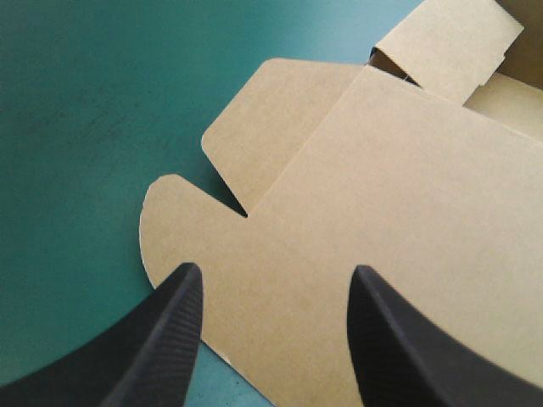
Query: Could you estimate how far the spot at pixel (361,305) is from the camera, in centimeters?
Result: 11 cm.
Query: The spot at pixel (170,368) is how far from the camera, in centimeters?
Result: 9 cm.
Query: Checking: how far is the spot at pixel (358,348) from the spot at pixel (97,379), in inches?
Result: 3 in.
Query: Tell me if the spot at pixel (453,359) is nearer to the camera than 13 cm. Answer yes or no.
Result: Yes.
